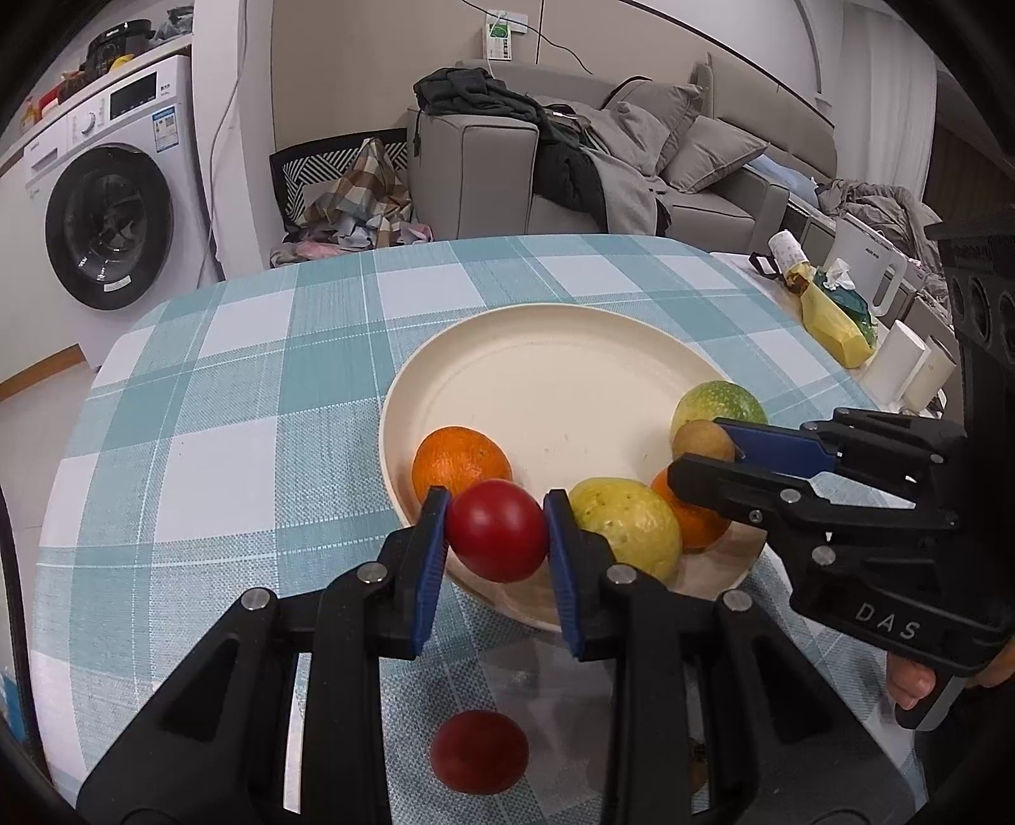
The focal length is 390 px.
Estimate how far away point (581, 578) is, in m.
0.08
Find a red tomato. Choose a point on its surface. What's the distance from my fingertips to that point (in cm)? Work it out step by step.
Where the fingertips would meet: at (496, 499), depth ≈ 13.1 cm
Red tomato: at (495, 528), depth ≈ 9.8 cm
Ahead = object depth − fingertip depth = 9.8 − 13.1 = -3.3 cm
Right of the fingertips ≈ 0.0 cm
Down from the fingertips ≈ -0.1 cm
Total distance = √(ahead² + right² + down²) = √((-3.3)² + 0.0² + (-0.1)²) = 3.3 cm
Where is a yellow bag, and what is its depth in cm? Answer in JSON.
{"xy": [826, 322], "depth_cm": 44.6}
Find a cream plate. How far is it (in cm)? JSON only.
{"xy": [576, 391], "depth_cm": 22.1}
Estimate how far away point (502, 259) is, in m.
0.35
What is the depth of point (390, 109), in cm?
113.2
